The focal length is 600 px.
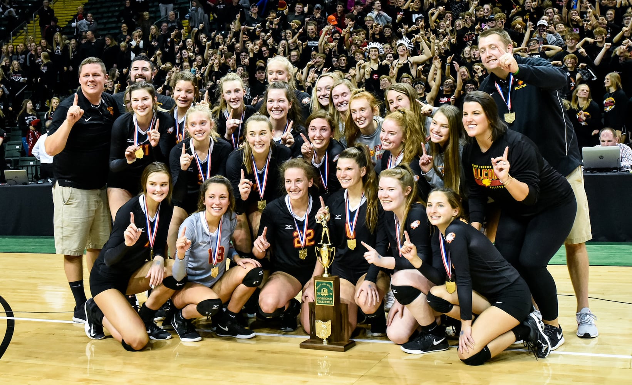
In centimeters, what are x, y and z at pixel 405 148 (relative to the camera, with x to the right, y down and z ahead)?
(60, -30, 398)

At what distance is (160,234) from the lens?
3.90 meters

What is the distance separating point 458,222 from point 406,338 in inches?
31.3

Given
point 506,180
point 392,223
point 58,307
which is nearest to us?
point 506,180

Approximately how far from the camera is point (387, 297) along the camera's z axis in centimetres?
414

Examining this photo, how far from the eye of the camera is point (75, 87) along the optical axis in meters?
14.7

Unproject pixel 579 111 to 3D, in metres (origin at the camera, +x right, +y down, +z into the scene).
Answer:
(3.69, -1.14, 8.38)

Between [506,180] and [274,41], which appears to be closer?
[506,180]

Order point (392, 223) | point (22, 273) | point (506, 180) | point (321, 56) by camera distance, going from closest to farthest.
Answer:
point (506, 180)
point (392, 223)
point (22, 273)
point (321, 56)

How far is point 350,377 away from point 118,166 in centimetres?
223

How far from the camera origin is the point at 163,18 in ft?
52.3

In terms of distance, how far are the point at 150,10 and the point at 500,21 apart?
10987mm

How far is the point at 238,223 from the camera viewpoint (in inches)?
164

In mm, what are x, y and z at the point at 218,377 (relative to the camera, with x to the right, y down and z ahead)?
(-519, 986, 3184)

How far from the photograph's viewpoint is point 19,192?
8.97 m

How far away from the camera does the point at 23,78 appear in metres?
15.2

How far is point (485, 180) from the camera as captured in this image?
3463 millimetres

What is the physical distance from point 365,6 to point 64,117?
8662mm

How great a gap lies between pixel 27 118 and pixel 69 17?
6.48 meters

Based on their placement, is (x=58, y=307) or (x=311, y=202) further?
(x=58, y=307)

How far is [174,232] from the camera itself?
434 centimetres

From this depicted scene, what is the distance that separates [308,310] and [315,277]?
48 cm

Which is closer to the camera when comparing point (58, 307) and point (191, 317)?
point (191, 317)
